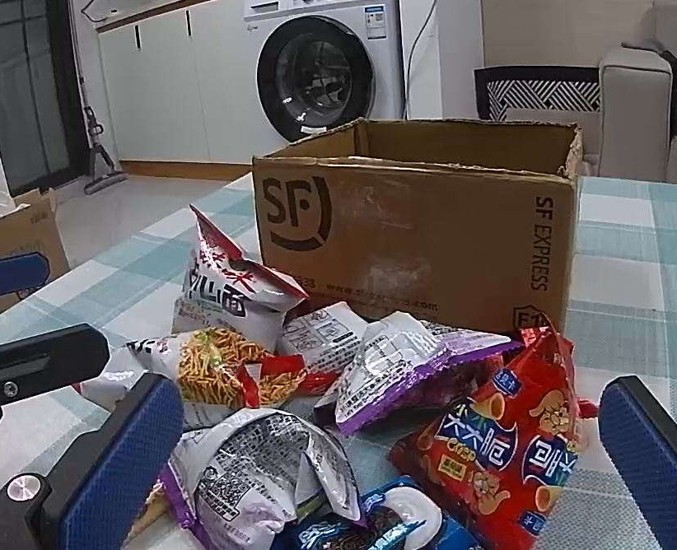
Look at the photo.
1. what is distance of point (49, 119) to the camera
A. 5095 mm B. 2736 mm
B.
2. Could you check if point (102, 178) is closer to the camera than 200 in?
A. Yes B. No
A.
